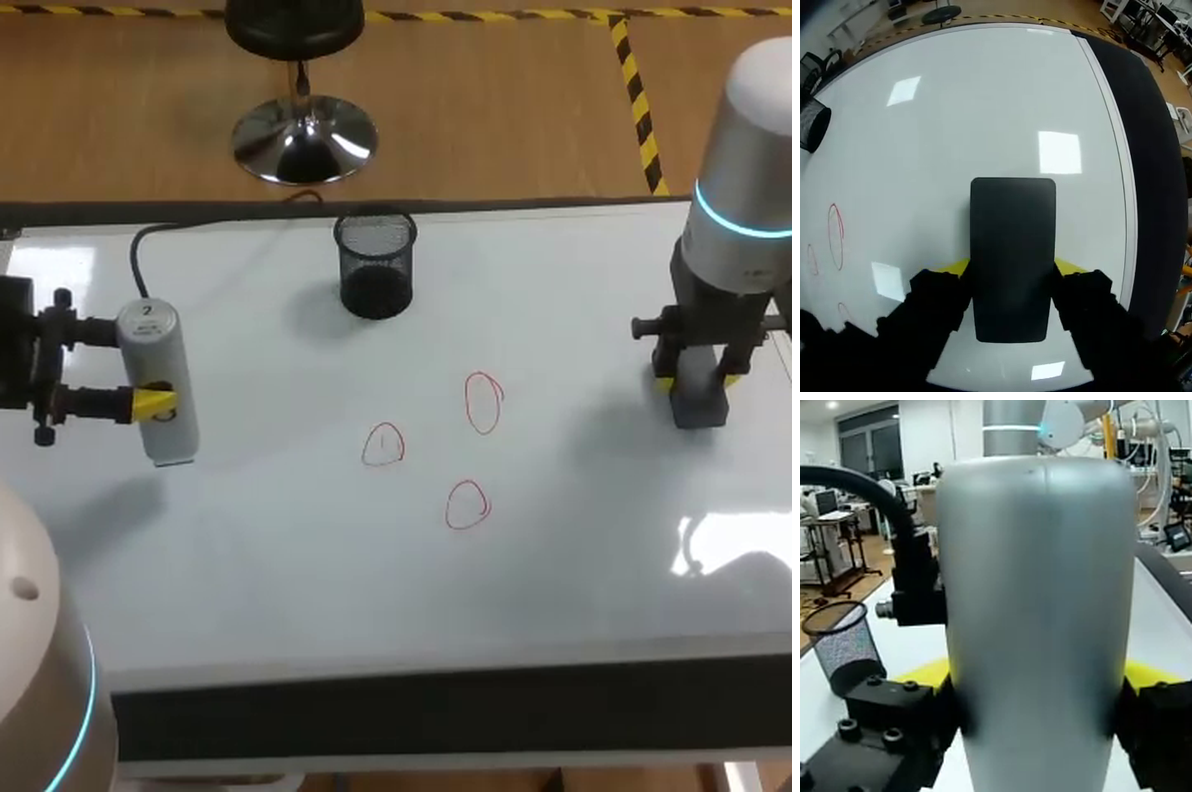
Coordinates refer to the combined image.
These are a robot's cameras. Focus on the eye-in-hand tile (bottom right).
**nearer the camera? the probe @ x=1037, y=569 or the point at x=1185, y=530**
the probe @ x=1037, y=569

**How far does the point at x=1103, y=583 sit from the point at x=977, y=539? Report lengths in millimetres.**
32 mm

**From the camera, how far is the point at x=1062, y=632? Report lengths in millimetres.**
74 mm

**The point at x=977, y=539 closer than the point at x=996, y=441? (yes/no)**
yes

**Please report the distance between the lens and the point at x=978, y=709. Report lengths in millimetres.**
89 mm

